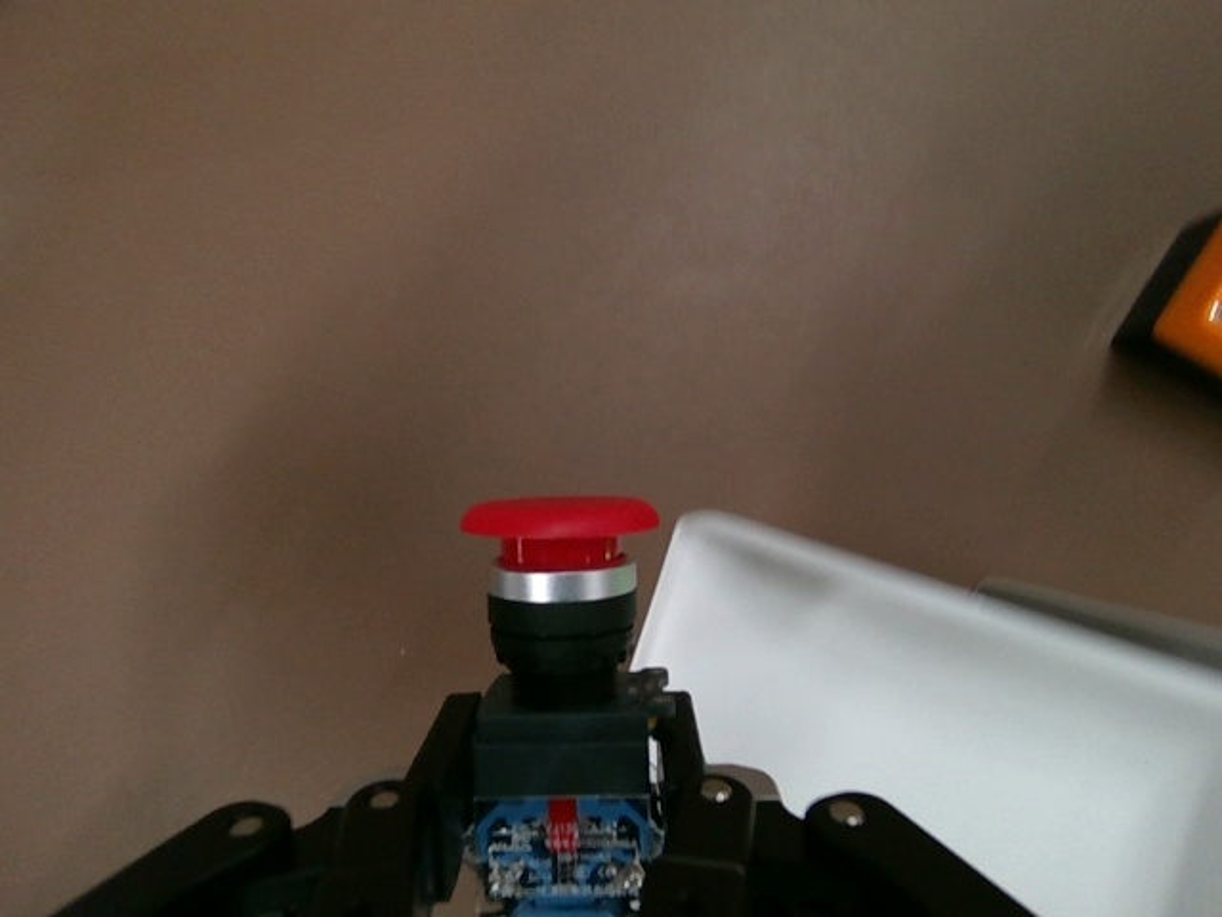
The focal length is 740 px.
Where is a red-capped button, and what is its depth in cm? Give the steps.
Location: (548, 533)
Endpoints: (470, 533), (629, 533)
Span in pixels = 629 - 470 = 159 px
True span ≈ 3.1 cm
Distance = focal length * true span / span in pixels = 740 * 3.1 / 159 = 14.4 cm
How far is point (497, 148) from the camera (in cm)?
39.0
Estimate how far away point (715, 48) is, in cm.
38.3
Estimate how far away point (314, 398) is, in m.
0.39
